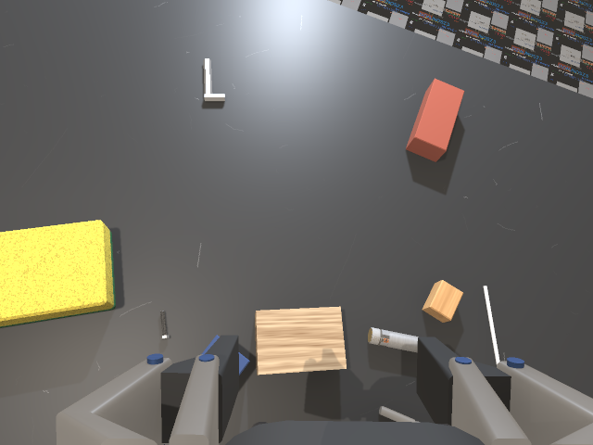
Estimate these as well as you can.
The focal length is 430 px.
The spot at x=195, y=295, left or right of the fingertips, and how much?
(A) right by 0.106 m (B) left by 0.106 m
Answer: B
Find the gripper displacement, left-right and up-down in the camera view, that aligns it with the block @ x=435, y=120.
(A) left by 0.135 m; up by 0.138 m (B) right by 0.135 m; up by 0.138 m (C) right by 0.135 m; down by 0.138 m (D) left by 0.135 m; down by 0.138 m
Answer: B
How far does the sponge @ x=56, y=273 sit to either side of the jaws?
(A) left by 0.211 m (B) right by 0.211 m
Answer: A
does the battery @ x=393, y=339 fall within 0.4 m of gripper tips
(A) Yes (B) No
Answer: A
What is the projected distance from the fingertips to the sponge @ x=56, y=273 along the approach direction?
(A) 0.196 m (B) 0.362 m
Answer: A
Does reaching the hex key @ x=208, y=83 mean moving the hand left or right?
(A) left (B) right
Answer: A
